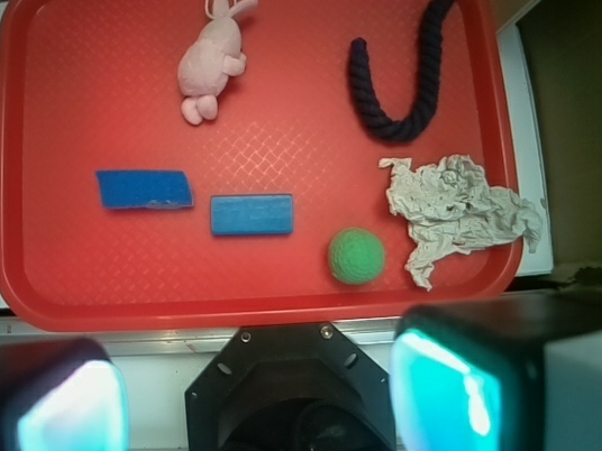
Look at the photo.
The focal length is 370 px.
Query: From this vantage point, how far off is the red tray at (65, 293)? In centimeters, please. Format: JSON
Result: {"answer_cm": 26.3}
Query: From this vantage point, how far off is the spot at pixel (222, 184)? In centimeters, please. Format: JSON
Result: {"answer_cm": 28.3}
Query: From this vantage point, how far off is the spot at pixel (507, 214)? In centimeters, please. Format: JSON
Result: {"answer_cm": 29.2}
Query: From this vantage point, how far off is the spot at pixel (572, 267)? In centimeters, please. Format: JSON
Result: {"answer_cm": 30.0}
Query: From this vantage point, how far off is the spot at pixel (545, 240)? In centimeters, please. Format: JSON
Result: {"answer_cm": 31.5}
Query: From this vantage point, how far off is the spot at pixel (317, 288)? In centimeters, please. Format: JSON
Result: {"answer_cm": 28.7}
